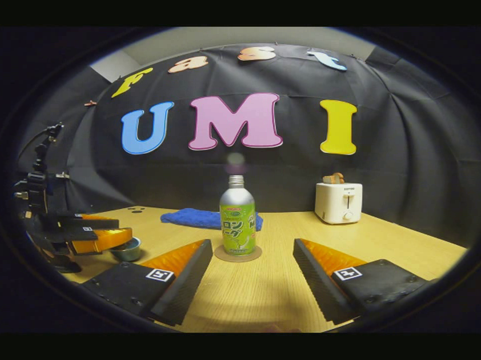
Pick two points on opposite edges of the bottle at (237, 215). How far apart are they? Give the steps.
Real span ~ 6.3 cm
Endpoints: (220, 217), (255, 213)
Span in the image = sqrt((255 - 220)**2 + (217 - 213)**2) = 35 px
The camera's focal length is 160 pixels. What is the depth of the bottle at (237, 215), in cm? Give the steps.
Depth = focal length * real span / span in the image = 160 * 6.3 / 35 = 28.8 cm
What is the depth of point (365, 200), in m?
0.58
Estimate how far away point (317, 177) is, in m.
0.59
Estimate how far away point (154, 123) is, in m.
0.55
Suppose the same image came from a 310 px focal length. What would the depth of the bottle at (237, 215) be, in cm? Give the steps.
Depth = focal length * real span / span in the image = 310 * 6.3 / 35 = 55.8 cm
